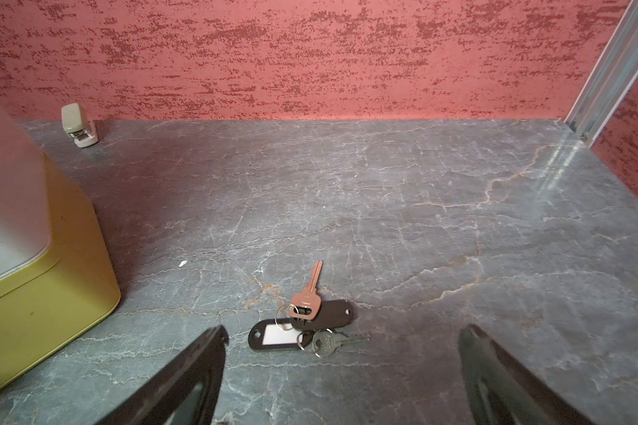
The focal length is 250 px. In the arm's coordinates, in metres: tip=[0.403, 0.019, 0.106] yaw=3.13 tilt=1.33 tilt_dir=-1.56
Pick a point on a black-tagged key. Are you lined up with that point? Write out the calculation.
Black-tagged key: pixel (267, 337)
Spot straight below the gripper: (352, 405)
Error right in the image ≈ -0.062 m
Error up in the image ≈ 0.038 m
Image right, in the arm's axes = (cos(yaw), sin(yaw)) = (cos(3.13), sin(3.13)) = (-1.000, 0.012)
Image up, in the arm's axes = (-sin(yaw), cos(yaw)) = (-0.012, -1.000)
Move = error right · image right + error up · image up = -0.062 · (-1.000, 0.012) + 0.038 · (-0.012, -1.000) = (0.062, -0.039) m
Goal = tip + move = (0.403, 0.019) + (0.062, -0.039) = (0.465, -0.020) m
Length of the move = √(0.062² + (-0.039)²) = 0.073 m
Lined up (within 0.02 m)? 0.073 ≥ 0.02, so no
